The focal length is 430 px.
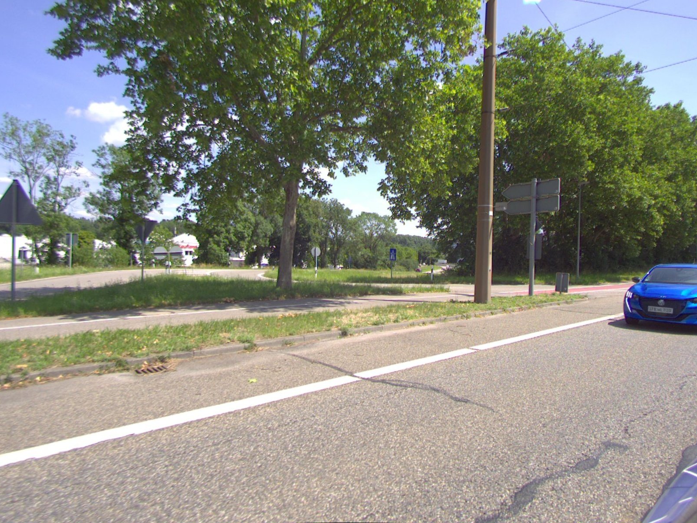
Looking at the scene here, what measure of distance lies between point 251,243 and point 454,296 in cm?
5686

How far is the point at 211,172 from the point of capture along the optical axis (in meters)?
18.0

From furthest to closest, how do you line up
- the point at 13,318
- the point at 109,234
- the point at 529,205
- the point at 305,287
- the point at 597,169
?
the point at 109,234, the point at 597,169, the point at 529,205, the point at 305,287, the point at 13,318

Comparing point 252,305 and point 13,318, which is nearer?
point 13,318

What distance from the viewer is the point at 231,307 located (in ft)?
36.0

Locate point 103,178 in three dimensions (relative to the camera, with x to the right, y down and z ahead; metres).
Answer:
(-8.01, -2.63, 14.13)

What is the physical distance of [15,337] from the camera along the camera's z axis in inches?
259

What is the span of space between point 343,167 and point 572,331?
12774 mm

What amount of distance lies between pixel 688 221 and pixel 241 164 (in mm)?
50183

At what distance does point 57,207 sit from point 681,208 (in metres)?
58.5

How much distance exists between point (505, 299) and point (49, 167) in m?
50.3

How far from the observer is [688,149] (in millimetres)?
36742

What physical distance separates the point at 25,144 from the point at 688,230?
6944 cm

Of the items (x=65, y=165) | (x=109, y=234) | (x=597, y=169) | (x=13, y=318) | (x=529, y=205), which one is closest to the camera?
(x=13, y=318)

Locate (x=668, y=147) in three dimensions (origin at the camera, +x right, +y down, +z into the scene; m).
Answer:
(24.67, -8.41, 33.16)

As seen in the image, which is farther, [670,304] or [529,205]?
[529,205]

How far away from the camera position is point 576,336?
8356 mm

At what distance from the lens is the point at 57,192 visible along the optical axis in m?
41.2

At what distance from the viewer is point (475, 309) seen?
461 inches

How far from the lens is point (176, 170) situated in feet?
55.9

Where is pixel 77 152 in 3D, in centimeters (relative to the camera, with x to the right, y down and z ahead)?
(-2713, -1052, 4318)

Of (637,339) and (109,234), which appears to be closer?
(637,339)

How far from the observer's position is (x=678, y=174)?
116ft
